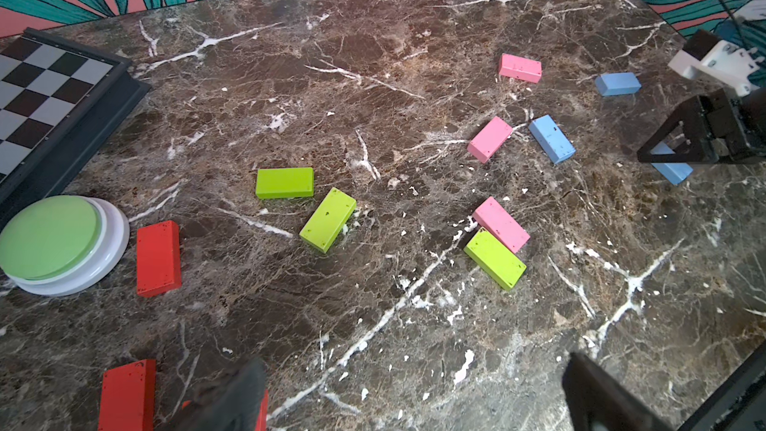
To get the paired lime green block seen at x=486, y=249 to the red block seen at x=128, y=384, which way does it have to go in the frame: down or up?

down

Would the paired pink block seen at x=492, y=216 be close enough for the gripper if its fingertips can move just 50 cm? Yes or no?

Yes.

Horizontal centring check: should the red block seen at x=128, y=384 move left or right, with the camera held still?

right

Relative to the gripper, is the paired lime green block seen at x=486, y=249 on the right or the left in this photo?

right

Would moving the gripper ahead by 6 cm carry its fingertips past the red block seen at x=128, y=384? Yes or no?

No.

